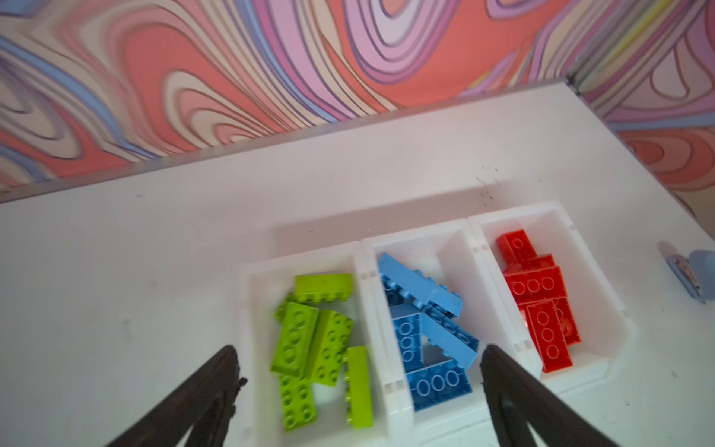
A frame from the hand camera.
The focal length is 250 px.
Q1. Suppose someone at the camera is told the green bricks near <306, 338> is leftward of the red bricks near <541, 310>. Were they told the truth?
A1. Yes.

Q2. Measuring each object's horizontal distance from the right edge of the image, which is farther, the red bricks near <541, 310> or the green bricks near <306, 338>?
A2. The green bricks.

